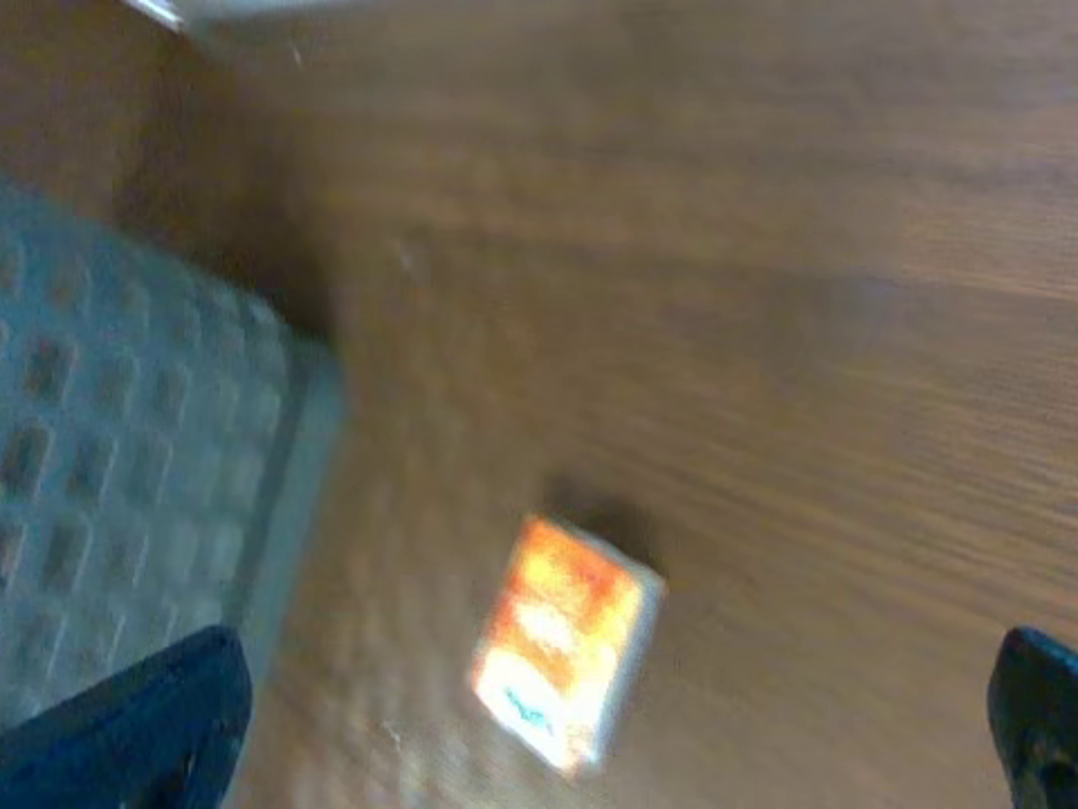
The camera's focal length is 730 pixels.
The distance between the lens and the orange box near x=567, y=641 is 10 inches.
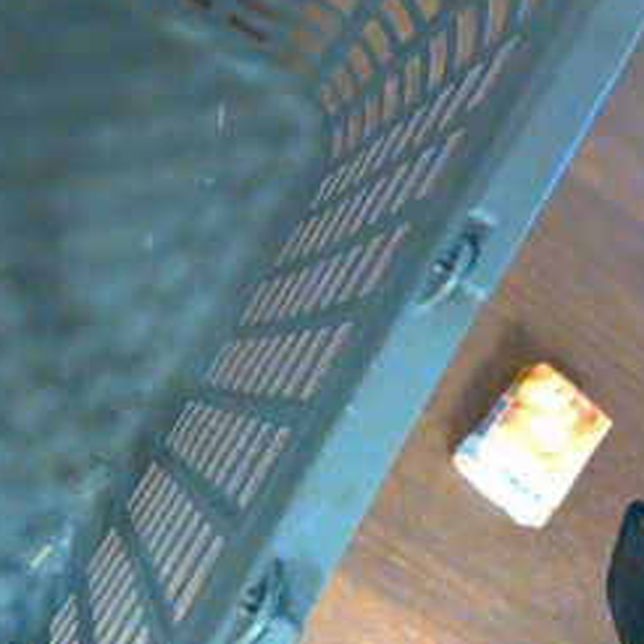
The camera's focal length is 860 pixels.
The distance between the lens and the orange box near x=529, y=445 is 19 inches.
